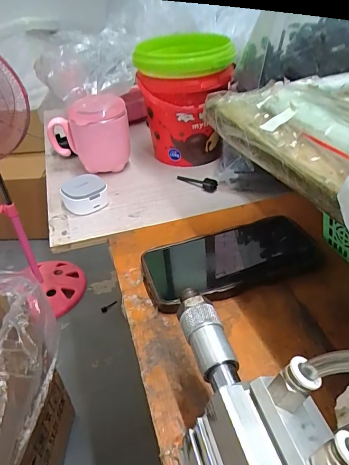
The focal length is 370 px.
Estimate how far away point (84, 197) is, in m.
0.45
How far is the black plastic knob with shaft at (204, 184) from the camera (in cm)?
49.5
